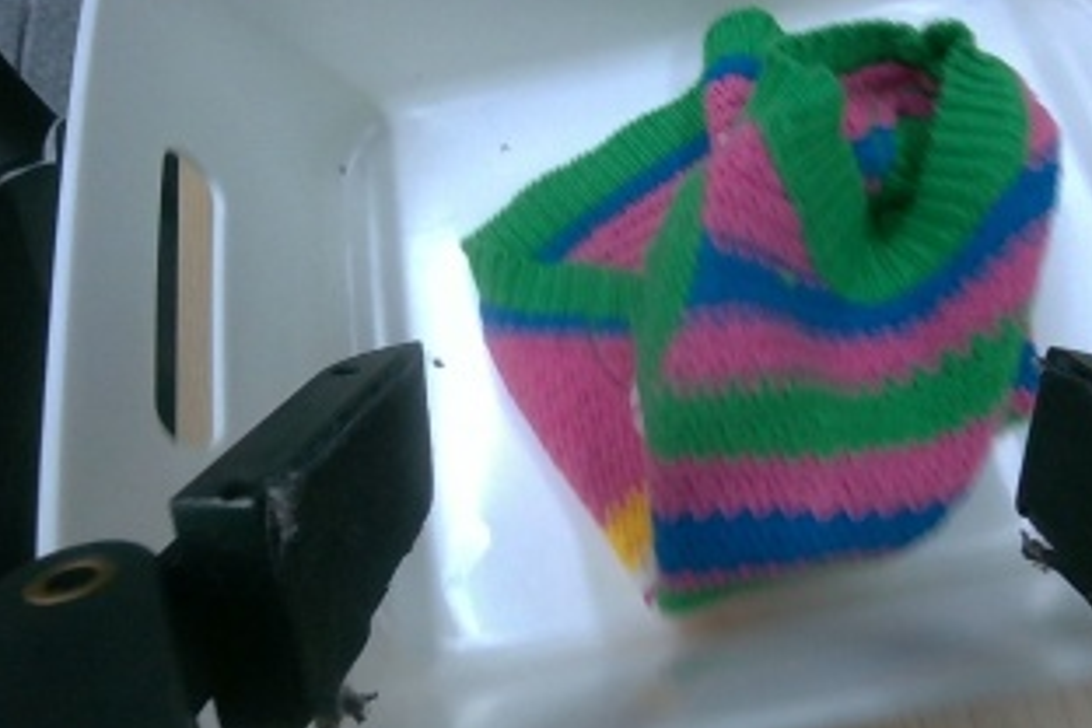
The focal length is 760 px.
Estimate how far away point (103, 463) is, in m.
0.14
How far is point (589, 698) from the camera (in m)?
0.19
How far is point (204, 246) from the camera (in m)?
0.20
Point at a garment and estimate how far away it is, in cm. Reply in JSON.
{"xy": [785, 302], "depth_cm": 15.5}
